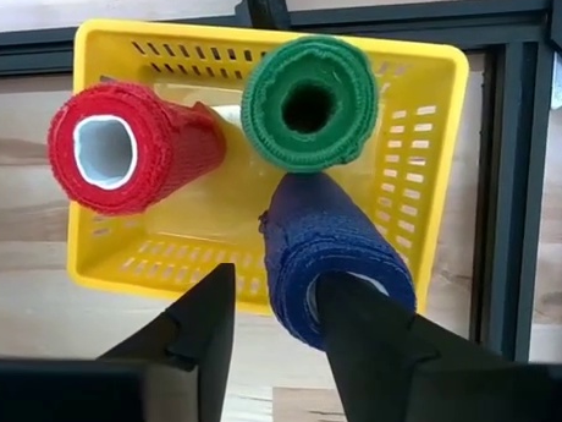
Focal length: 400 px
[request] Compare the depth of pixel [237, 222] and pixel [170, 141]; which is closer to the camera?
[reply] pixel [170, 141]
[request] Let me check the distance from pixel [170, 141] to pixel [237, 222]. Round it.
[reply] 10 centimetres
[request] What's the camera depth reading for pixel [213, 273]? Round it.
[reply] 9 centimetres
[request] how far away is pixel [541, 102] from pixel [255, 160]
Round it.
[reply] 13 centimetres
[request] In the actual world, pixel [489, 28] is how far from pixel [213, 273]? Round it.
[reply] 17 centimetres
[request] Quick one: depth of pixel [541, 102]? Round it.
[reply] 19 centimetres
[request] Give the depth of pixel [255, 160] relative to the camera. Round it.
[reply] 21 centimetres
